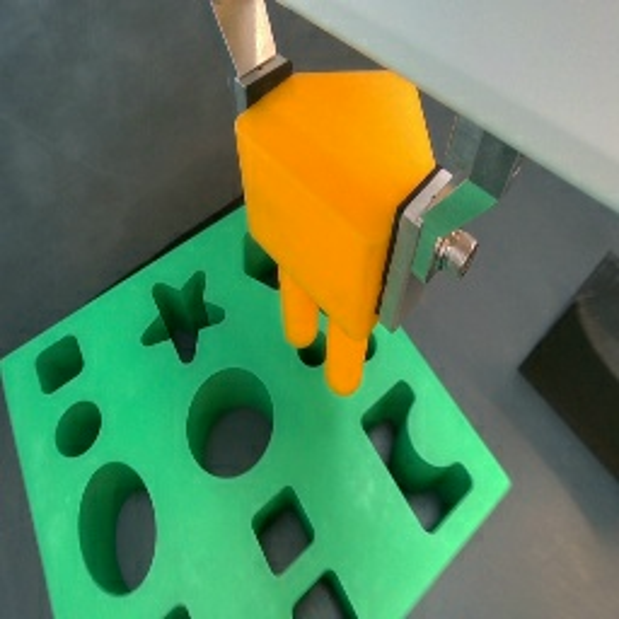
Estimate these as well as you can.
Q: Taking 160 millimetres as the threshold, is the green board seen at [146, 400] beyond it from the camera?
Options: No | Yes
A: Yes
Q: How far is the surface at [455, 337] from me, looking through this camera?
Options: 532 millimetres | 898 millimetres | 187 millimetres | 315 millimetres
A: 315 millimetres
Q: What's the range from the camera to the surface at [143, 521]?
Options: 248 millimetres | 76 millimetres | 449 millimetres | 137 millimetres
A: 248 millimetres
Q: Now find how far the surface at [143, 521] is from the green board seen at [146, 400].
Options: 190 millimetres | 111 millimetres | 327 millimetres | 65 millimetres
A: 65 millimetres
